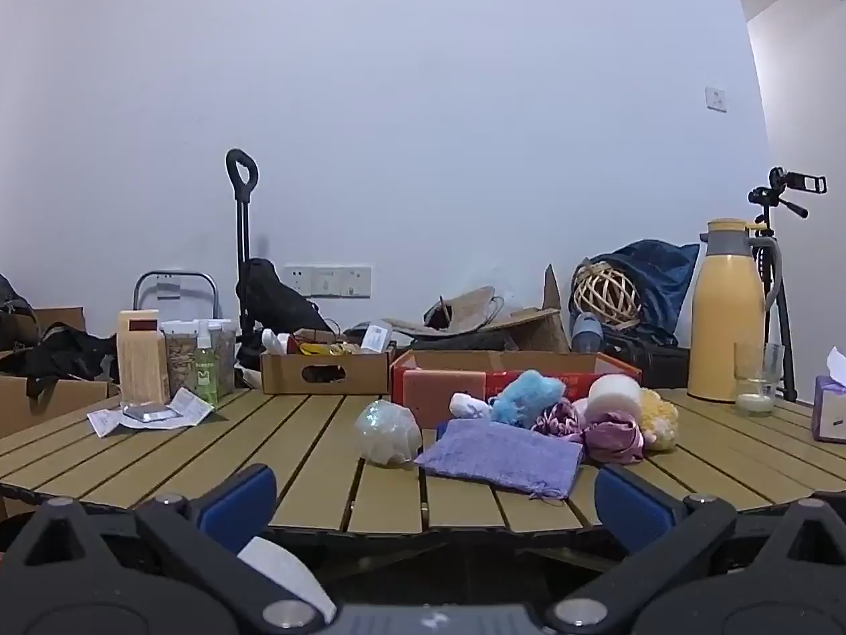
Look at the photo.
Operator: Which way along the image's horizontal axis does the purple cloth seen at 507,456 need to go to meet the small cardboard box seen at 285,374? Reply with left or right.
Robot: left
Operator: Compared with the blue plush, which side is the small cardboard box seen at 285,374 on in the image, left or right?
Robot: left
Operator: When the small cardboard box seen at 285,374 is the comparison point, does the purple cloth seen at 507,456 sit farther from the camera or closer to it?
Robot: closer
